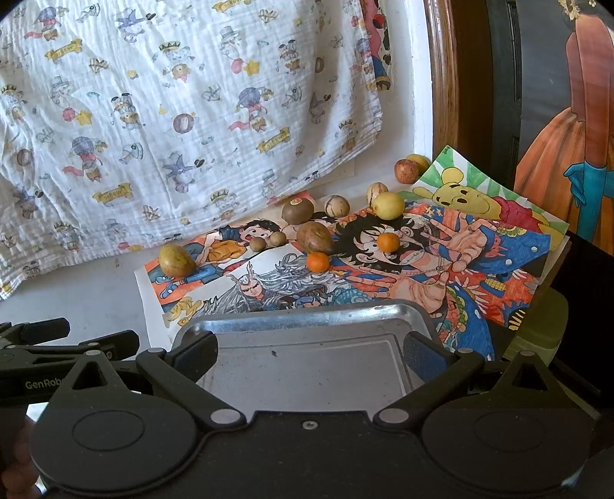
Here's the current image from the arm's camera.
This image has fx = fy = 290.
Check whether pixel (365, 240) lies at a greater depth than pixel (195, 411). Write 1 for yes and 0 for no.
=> 1
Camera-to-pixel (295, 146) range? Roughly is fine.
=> 53 cm
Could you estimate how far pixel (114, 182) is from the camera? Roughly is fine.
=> 39 cm
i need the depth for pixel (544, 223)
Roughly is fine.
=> 46 cm
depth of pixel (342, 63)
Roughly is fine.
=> 49 cm
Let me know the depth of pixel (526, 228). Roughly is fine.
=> 46 cm
